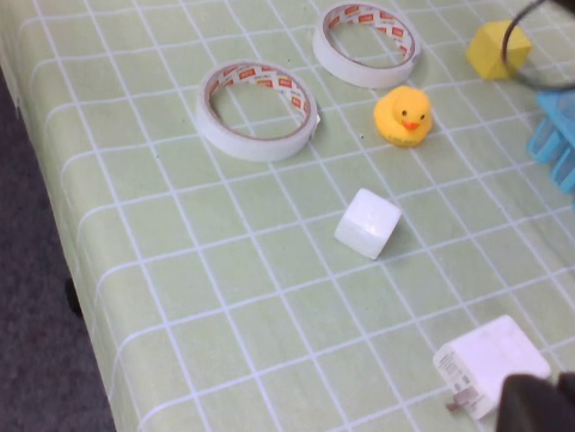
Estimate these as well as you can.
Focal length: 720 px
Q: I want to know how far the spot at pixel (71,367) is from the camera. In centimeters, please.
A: Looks like 121.4 cm.
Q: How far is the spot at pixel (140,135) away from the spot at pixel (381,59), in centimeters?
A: That's roughly 23.4 cm.
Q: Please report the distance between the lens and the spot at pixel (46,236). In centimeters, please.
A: Approximately 135.5 cm.
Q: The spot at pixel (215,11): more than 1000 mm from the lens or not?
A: Nope
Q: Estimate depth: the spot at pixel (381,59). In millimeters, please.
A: Roughly 645 mm.
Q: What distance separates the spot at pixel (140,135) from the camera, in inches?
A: It's roughly 21.2 in from the lens.
